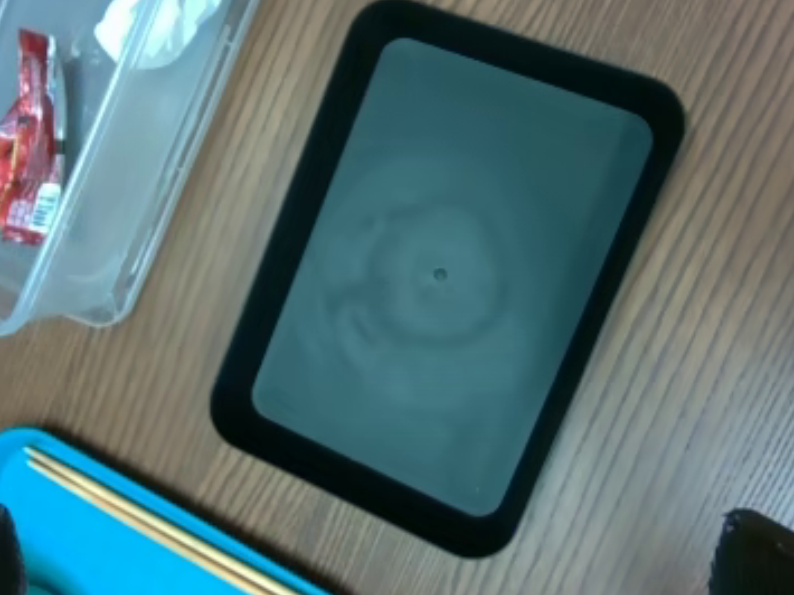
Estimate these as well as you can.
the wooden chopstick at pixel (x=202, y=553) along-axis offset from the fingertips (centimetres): 27.4
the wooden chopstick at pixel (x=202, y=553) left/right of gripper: left
